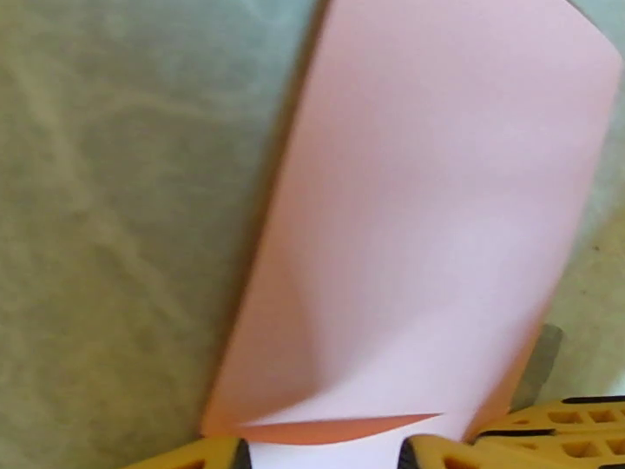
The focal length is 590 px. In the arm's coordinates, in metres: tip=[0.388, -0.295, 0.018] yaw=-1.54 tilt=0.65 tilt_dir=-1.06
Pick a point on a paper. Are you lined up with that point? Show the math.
Paper: pixel (440, 181)
Where the gripper would land if lowered straight down: (257, 413)
Offset right in the picture ≈ 0.041 m
Offset up in the picture ≈ 0.037 m
Picture right, in the arm's axes = (cos(yaw), sin(yaw)) = (cos(-1.54), sin(-1.54)) = (0.031, -1.000)
Picture up, in the arm's axes = (-sin(yaw), cos(yaw)) = (1.000, 0.031)
Move = offset right × picture right + offset up × picture up = 0.041 × (0.031, -1.000) + 0.037 × (1.000, 0.031) = (0.038, -0.040) m
New position = tip + move = (0.388, -0.295) + (0.038, -0.040) = (0.426, -0.335) m
Length of the move = √(0.038² + (-0.040)²) = 0.055 m
Lined up (within 0.02 m)? 0.055 ≥ 0.02, so no
